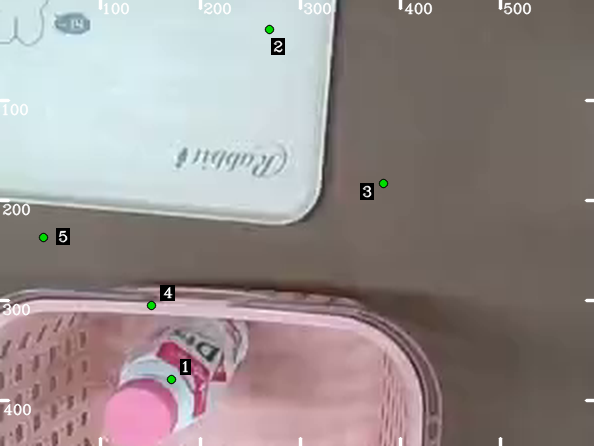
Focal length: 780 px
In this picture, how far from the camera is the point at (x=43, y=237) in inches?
25.3in.

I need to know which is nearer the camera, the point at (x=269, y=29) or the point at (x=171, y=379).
The point at (x=171, y=379).

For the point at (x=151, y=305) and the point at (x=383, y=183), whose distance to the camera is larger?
The point at (x=383, y=183).

